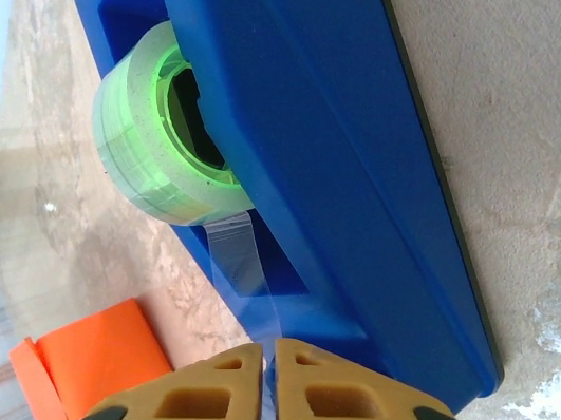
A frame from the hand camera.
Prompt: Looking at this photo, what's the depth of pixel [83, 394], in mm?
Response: Roughly 250 mm.

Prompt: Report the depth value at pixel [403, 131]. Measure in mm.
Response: Around 111 mm.

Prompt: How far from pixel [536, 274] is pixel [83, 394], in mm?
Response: ~252 mm

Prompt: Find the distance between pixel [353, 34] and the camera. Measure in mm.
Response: It's about 104 mm away.

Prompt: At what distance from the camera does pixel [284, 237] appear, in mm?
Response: Depth: 92 mm.

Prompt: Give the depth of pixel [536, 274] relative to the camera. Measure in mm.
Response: Somewhere near 113 mm.

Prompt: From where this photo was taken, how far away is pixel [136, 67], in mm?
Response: 83 mm, roughly.

